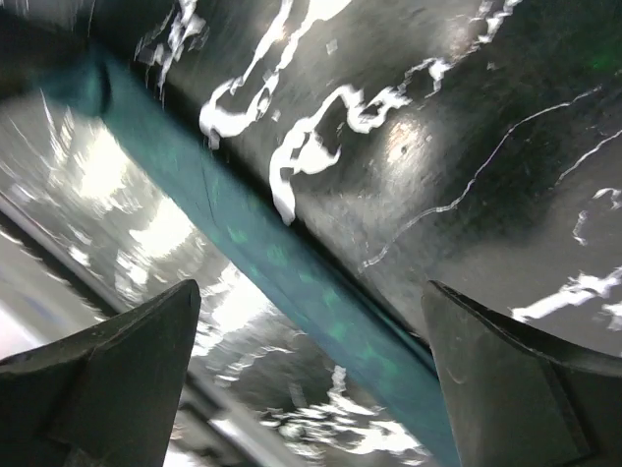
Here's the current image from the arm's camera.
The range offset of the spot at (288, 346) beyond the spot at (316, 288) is 4.6 centimeters.
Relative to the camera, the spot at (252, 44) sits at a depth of 15.2 centimeters.
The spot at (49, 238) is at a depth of 29.4 centimeters.
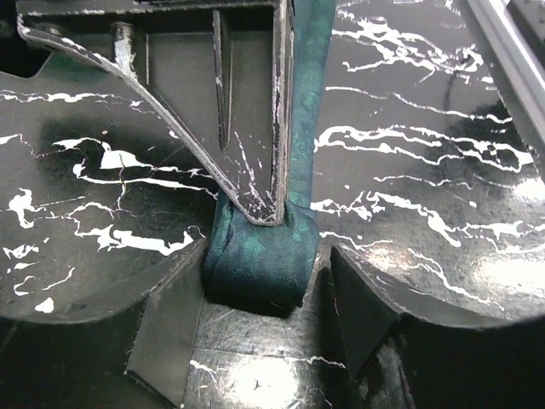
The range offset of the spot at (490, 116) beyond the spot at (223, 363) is 10.9 centimeters.
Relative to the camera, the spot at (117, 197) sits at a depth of 16.5 centimeters.
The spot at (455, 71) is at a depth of 26.6 centimeters.
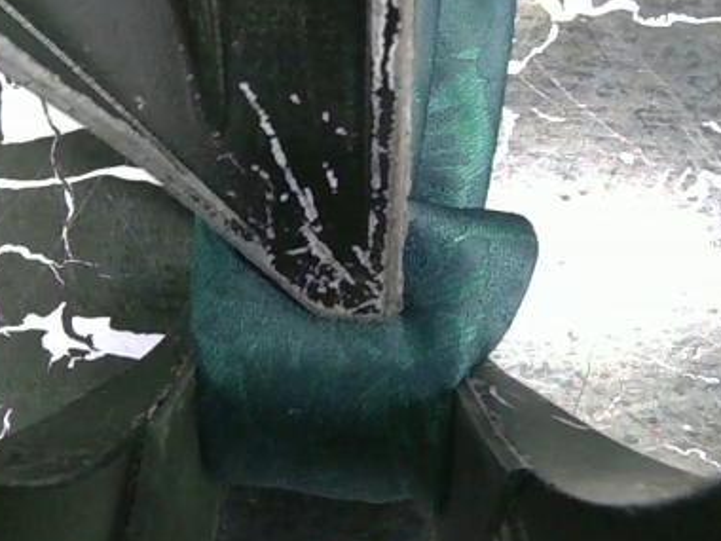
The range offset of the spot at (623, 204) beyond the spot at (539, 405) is 5.8 centimeters.
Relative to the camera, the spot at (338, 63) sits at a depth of 7.9 centimeters.
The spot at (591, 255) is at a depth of 15.7 centimeters.
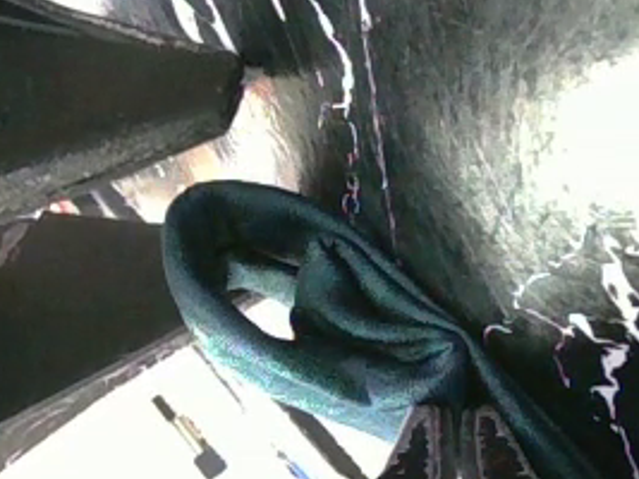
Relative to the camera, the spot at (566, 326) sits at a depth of 11.0 centimeters.
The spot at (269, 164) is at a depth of 17.9 centimeters.
